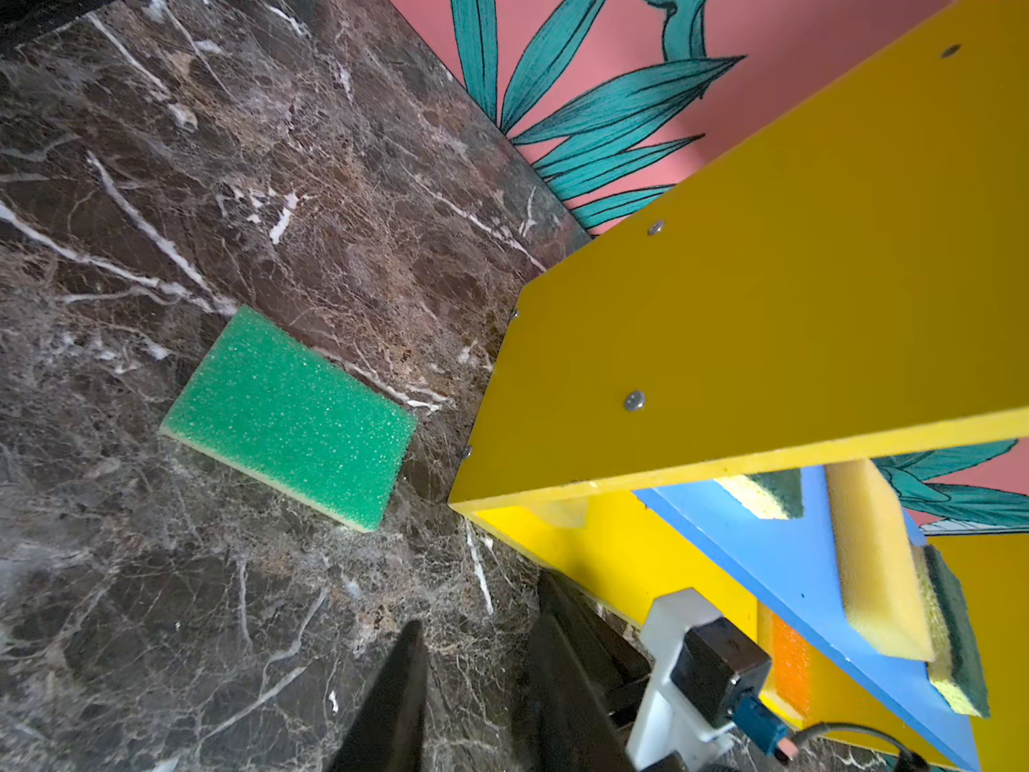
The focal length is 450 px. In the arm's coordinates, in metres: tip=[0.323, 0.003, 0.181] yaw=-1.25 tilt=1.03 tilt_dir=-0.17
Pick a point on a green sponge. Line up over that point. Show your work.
Green sponge: pixel (272, 411)
Going straight down, the gripper lands at: (251, 612)
Gap right in the picture ≈ -0.011 m (measured in the arm's xy plane; from this camera angle, the point appears right of the landing spot)
Gap up in the picture ≈ 0.088 m
Picture right, in the arm's axes = (cos(yaw), sin(yaw)) = (cos(-1.25), sin(-1.25)) = (0.315, -0.949)
Picture up, in the arm's axes = (-sin(yaw), cos(yaw)) = (0.949, 0.315)
Move = gap right · picture right + gap up · picture up = -0.011 · (0.315, -0.949) + 0.088 · (0.949, 0.315) = (0.080, 0.038) m
New position = tip + move = (0.323, 0.003) + (0.080, 0.038) = (0.403, 0.041) m
Length of the move = √(0.080² + 0.038²) = 0.089 m
Lined up to begin with (within 0.02 m)? 0.089 ≥ 0.02, so no
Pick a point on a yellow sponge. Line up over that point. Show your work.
Yellow sponge: pixel (871, 538)
Going straight down, the gripper lands at: (251, 612)
Gap right in the picture ≈ 0.338 m
Gap up in the picture ≈ 0.036 m
Picture right, in the arm's axes = (cos(yaw), sin(yaw)) = (cos(-1.25), sin(-1.25)) = (0.315, -0.949)
Picture up, in the arm's axes = (-sin(yaw), cos(yaw)) = (0.949, 0.315)
Move = gap right · picture right + gap up · picture up = 0.338 · (0.315, -0.949) + 0.036 · (0.949, 0.315) = (0.141, -0.309) m
New position = tip + move = (0.323, 0.003) + (0.141, -0.309) = (0.464, -0.306) m
Length of the move = √(0.141² + (-0.309)²) = 0.340 m
Lined up to begin with (within 0.02 m)? 0.340 ≥ 0.02, so no
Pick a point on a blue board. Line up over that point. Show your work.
Blue board: pixel (778, 555)
Going straight down, the gripper lands at: (251, 612)
Gap right in the picture ≈ 0.241 m
Gap up in the picture ≈ 0.024 m
Picture right, in the arm's axes = (cos(yaw), sin(yaw)) = (cos(-1.25), sin(-1.25)) = (0.315, -0.949)
Picture up, in the arm's axes = (-sin(yaw), cos(yaw)) = (0.949, 0.315)
Move = gap right · picture right + gap up · picture up = 0.241 · (0.315, -0.949) + 0.024 · (0.949, 0.315) = (0.099, -0.221) m
New position = tip + move = (0.323, 0.003) + (0.099, -0.221) = (0.422, -0.218) m
Length of the move = √(0.099² + (-0.221)²) = 0.242 m
Lined up to begin with (within 0.02 m)? 0.242 ≥ 0.02, so no
